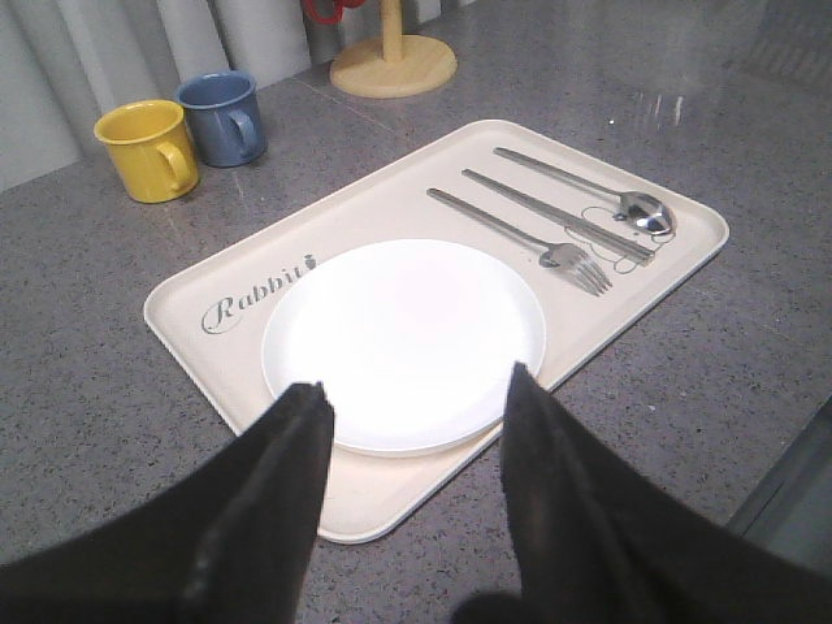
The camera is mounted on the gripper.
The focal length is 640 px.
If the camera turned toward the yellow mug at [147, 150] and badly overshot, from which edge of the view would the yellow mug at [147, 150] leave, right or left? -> Right
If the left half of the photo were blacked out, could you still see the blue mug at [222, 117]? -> No
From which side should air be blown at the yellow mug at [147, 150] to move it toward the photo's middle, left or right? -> Left
